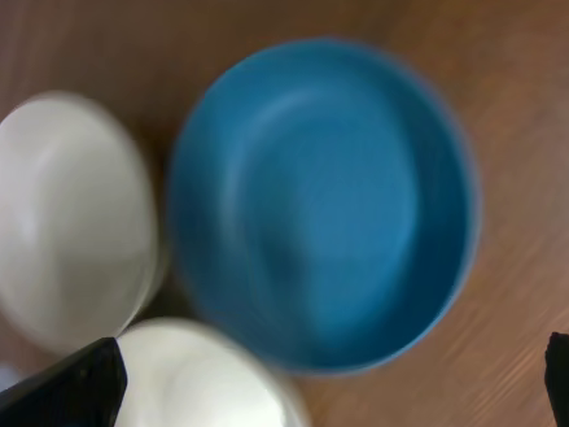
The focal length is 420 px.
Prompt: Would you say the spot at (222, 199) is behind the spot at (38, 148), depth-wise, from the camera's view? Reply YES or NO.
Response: NO

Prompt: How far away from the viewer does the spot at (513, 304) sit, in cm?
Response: 25.0

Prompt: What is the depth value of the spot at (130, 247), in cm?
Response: 38.3

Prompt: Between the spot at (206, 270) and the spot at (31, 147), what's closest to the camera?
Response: spot at (206, 270)

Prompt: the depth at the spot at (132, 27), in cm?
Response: 36.0

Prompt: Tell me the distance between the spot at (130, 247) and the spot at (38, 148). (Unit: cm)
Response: 12.3

